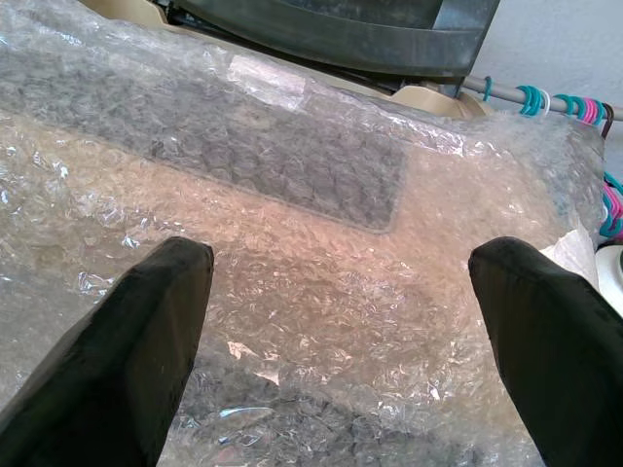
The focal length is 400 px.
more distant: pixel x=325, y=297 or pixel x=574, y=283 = Pixel x=325, y=297.
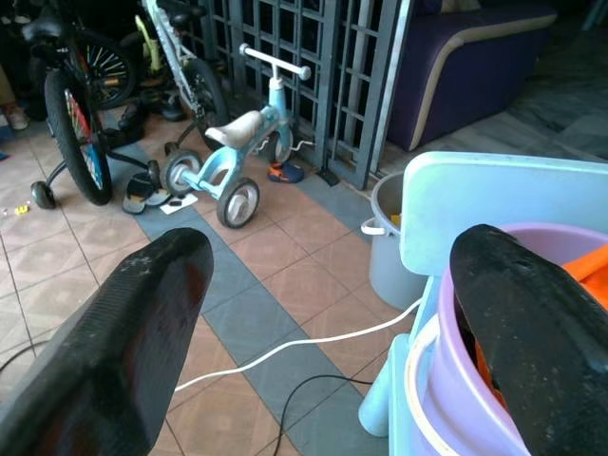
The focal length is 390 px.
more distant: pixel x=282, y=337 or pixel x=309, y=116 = Pixel x=309, y=116.
